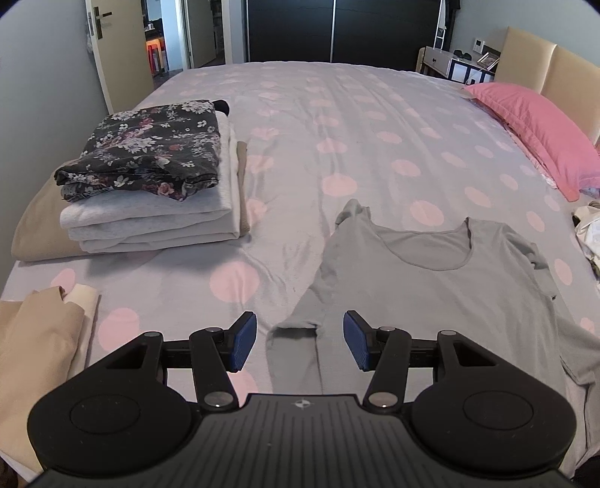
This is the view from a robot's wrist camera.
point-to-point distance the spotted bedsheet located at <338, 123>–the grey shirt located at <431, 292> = 55.6 centimeters
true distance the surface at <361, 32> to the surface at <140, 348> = 260.2 centimeters
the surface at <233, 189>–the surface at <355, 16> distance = 229.3 centimeters
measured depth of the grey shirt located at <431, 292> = 39.6 centimeters
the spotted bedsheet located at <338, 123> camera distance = 73.8 centimeters
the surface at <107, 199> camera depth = 31.5 centimeters
